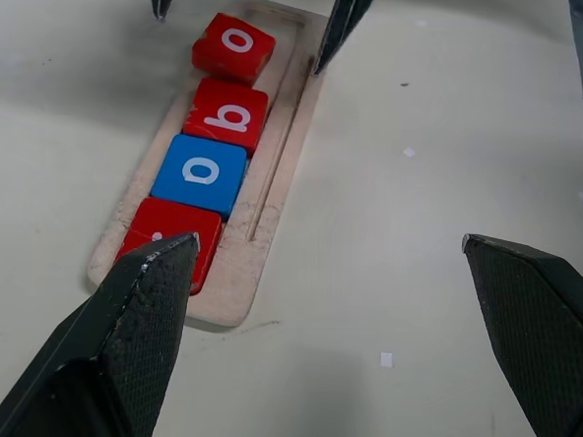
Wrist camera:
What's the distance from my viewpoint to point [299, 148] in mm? Approx. 171 mm
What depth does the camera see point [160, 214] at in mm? Approx. 145 mm
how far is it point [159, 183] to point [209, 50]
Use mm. Approx. 70 mm
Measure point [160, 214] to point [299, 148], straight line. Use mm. Approx. 66 mm
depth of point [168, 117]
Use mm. Approx. 170 mm
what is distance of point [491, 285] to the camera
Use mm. Approx. 87 mm
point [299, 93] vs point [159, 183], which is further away Point [299, 93]
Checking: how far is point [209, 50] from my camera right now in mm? Approx. 176 mm
